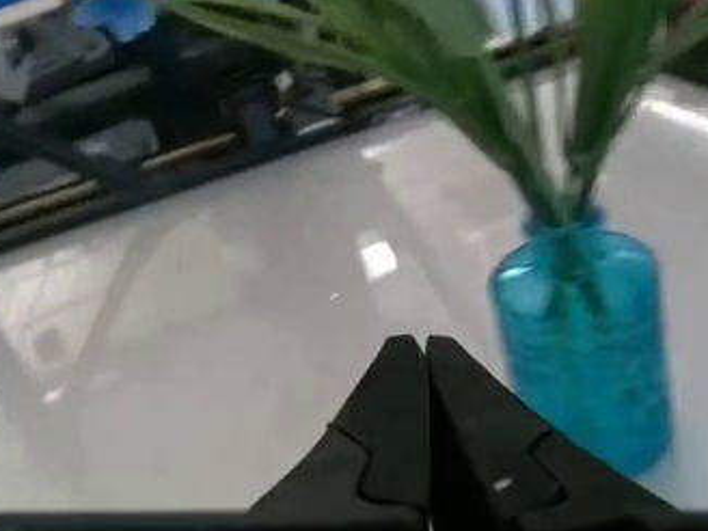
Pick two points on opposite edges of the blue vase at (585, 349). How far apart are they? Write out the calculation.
Physical span ~ 5.9 cm
Opposite edges: (506, 356), (664, 343)
Span in pixels = sqrt((664 - 506)**2 + (356 - 343)**2) = 159 px
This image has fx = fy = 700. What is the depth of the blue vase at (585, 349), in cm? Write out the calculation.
Depth = focal length * physical span / span in pixels = 700 * 5.9 / 159 = 26.0 cm
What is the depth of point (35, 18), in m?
2.281
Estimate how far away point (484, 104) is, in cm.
22.5
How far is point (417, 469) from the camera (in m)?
0.067
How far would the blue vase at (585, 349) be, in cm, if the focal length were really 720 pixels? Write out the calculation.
Depth = focal length * physical span / span in pixels = 720 * 5.9 / 159 = 26.7 cm
